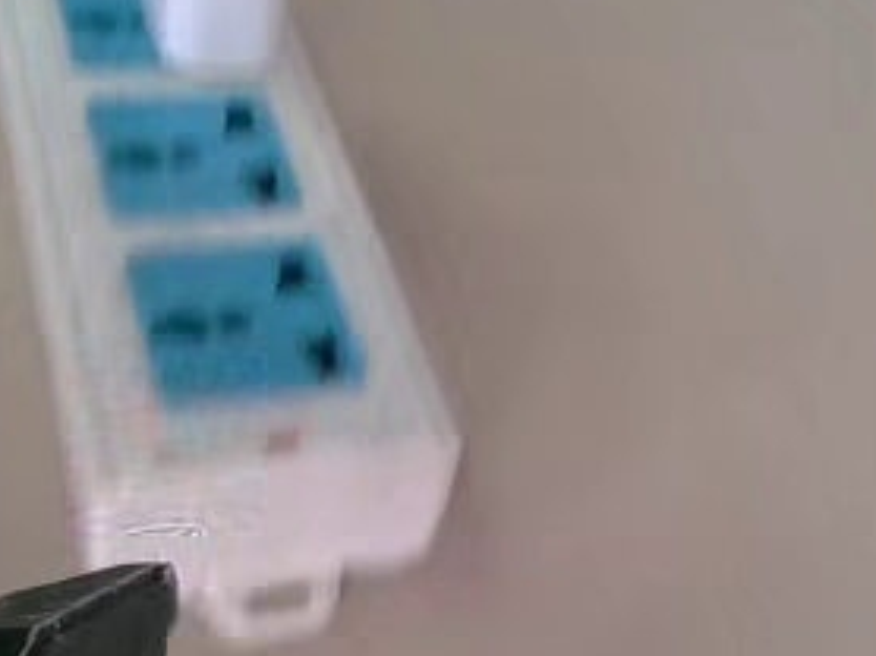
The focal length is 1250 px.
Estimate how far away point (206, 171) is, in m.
0.23
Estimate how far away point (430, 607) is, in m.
0.24
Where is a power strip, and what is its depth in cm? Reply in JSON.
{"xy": [263, 439], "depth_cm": 19.5}
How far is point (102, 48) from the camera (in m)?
0.24
